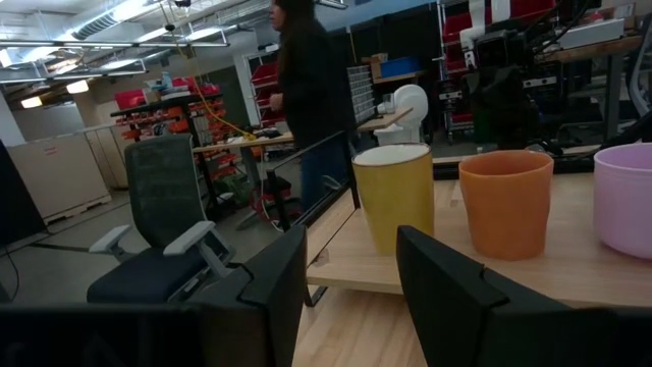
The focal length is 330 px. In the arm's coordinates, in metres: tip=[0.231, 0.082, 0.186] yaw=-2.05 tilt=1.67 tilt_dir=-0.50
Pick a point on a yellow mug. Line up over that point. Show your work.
Yellow mug: pixel (392, 194)
Where the gripper would land: below the picture
Error right in the picture ≈ 0.049 m
Error up in the picture ≈ 0.243 m
Picture right, in the arm's axes = (cos(yaw), sin(yaw)) = (cos(-2.05), sin(-2.05)) = (-0.461, -0.887)
Picture up, in the arm's axes = (-sin(yaw), cos(yaw)) = (0.887, -0.461)
Move = error right * picture right + error up * picture up = 0.049 * (-0.461, -0.887) + 0.243 * (0.887, -0.461) = (0.193, -0.155) m
Goal = tip + move = (0.231, 0.082) + (0.193, -0.155) = (0.424, -0.073) m
Distance to move = sqrt(0.193^2 + (-0.155)^2) = 0.248 m
Lined up before moving (within 0.02 m)? 0.248 >= 0.02, so no
